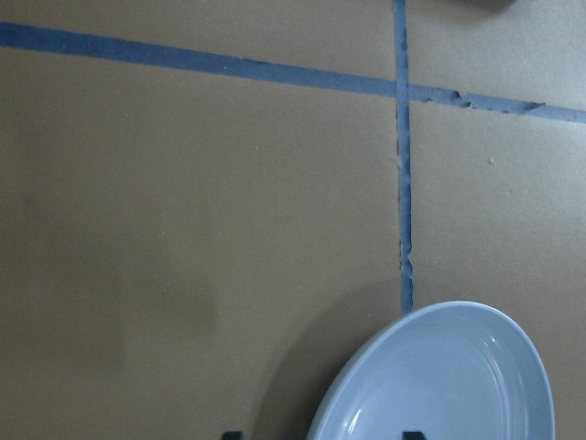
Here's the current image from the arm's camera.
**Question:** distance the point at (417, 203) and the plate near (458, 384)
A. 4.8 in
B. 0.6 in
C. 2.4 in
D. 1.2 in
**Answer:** A

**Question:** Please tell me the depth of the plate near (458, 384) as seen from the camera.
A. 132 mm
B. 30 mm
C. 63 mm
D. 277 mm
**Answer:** D

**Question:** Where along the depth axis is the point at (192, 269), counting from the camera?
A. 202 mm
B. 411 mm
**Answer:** A

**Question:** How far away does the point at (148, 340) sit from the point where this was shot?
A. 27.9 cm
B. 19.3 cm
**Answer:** B

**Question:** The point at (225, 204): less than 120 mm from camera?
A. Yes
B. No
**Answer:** B

